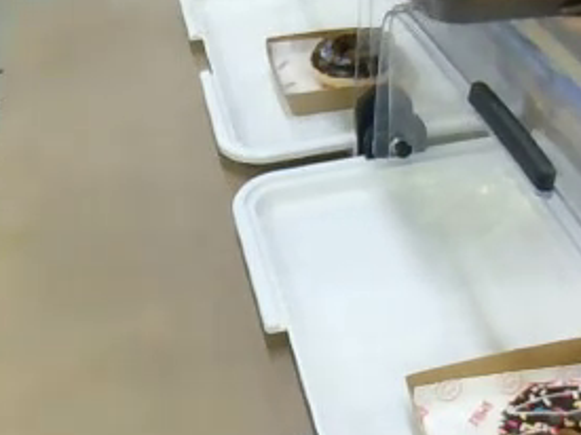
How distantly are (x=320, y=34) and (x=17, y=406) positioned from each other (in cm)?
55.9

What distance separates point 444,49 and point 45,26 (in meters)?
0.716

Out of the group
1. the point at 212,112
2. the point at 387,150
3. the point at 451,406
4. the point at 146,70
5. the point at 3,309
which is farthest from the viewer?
the point at 146,70

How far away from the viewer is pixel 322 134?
29.43 inches

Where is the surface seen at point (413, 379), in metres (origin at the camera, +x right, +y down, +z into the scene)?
(0.082, 0.105, 0.492)

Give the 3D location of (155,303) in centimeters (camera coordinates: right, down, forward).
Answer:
(-10.7, 6.8, 60.1)

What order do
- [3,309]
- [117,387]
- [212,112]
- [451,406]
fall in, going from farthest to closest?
[212,112], [3,309], [117,387], [451,406]

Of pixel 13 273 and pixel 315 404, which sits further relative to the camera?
pixel 13 273

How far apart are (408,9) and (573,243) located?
25.5 centimetres

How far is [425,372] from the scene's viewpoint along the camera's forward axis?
49.2cm

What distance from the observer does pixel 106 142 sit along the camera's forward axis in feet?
2.575

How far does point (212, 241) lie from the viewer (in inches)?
25.71

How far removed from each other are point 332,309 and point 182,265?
5.46 inches

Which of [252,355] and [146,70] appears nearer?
[252,355]

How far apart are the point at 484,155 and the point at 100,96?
439 mm

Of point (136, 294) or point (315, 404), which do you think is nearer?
point (315, 404)

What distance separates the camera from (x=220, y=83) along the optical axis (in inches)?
32.68

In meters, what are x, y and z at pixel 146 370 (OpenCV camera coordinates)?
(-0.105, 0.112, 0.547)

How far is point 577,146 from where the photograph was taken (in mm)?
421

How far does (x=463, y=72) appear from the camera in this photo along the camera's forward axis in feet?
1.556

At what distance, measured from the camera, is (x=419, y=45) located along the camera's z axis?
53.9 cm

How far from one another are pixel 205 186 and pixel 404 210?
7.38 inches

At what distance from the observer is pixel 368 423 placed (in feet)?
1.619
